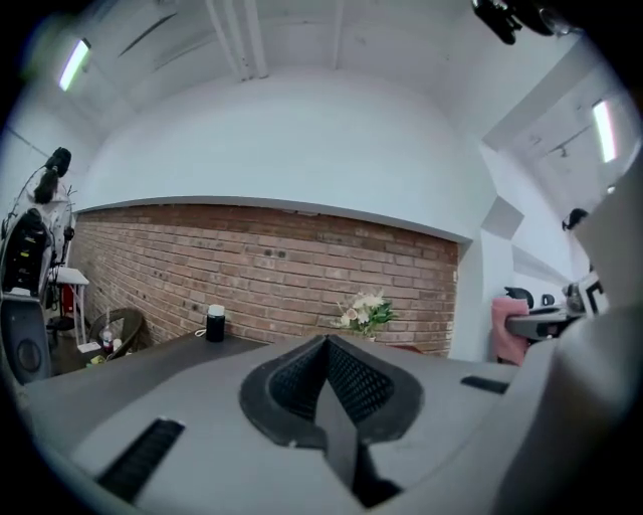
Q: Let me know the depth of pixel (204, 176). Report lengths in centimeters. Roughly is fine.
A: 64 cm
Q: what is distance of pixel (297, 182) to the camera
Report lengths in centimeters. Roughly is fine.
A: 66 cm
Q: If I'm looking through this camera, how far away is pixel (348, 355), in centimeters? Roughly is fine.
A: 8 cm
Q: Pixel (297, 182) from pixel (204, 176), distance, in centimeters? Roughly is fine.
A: 54 cm
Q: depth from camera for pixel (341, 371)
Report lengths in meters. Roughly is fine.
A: 0.08 m
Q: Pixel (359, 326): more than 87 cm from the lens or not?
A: no
